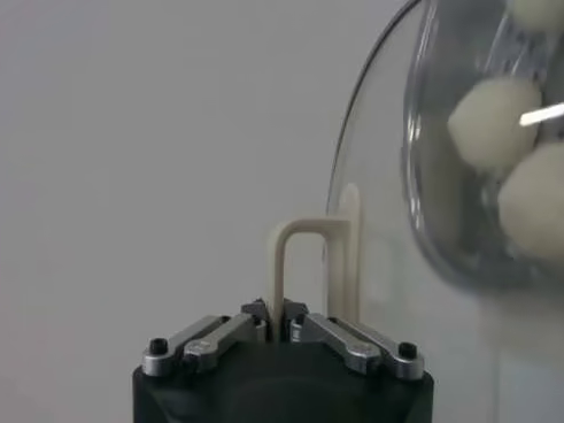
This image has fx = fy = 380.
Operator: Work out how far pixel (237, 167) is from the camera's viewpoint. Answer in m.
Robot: Looks like 0.553 m.
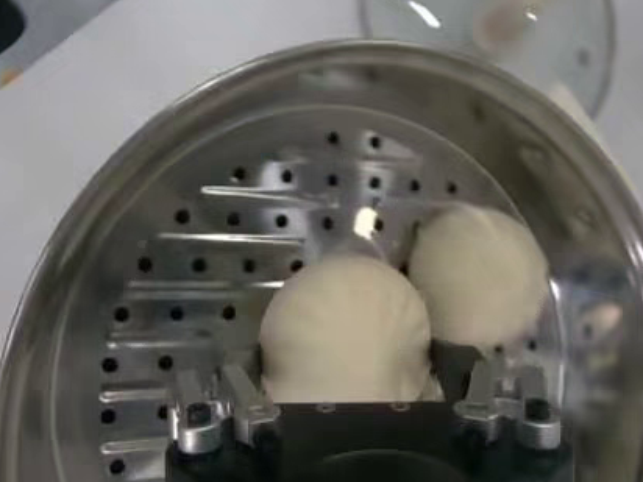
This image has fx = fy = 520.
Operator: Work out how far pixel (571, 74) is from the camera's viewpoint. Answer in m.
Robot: Looks like 0.514 m.
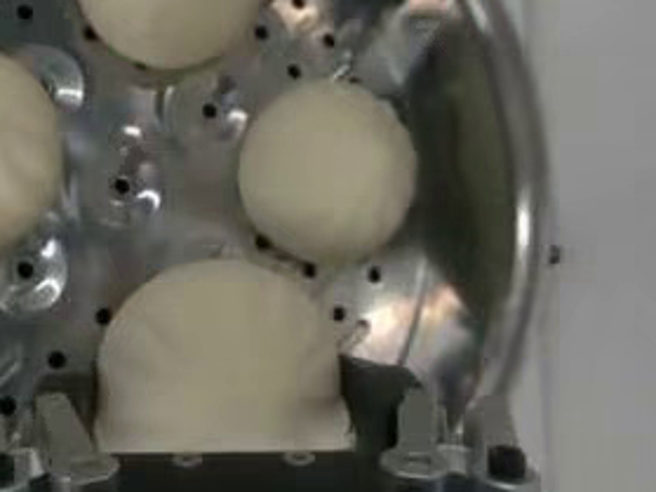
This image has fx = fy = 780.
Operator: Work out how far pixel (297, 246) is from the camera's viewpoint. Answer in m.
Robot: Looks like 0.314 m.
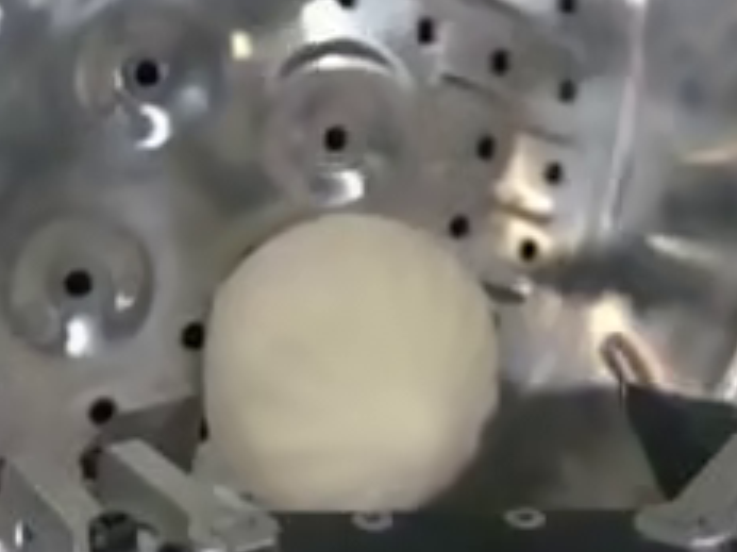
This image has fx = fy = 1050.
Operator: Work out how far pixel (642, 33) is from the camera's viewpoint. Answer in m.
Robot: Looks like 0.290 m.
